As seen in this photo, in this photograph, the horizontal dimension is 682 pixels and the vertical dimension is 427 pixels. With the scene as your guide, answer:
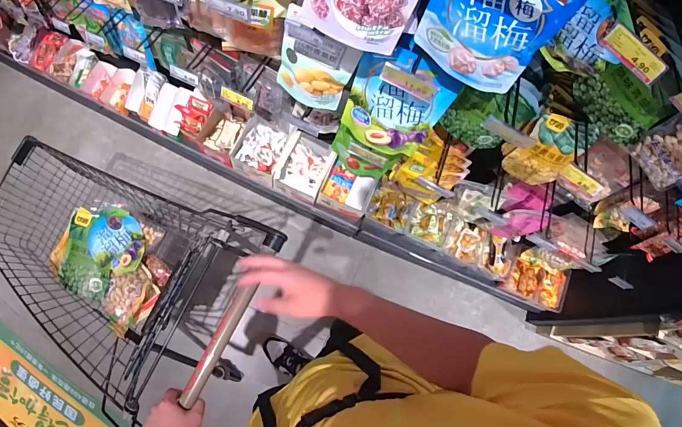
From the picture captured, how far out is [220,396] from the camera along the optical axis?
1.23m

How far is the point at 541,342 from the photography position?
1.52 m

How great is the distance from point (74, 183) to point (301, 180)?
2.575 ft

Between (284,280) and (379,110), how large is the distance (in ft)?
1.38

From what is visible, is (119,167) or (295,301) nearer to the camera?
(295,301)

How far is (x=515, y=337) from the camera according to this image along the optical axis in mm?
1522

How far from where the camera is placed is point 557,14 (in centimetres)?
39.8

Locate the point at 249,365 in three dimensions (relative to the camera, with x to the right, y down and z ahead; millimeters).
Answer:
(-335, 582, 1315)

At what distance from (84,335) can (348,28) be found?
85.1 centimetres

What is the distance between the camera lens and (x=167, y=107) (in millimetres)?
1278

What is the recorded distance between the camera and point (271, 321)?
137.3cm

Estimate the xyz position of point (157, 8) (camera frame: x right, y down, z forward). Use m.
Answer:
(-0.451, -0.500, 0.744)

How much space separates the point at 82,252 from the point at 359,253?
0.99 meters

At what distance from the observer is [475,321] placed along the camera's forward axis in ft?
4.74

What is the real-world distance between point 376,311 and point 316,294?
0.08 metres

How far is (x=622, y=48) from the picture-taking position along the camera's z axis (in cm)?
32.4

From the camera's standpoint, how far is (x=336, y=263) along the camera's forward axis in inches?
58.41

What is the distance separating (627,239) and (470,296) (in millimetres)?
724

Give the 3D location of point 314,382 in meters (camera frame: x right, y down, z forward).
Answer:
(-0.038, 0.268, 0.553)
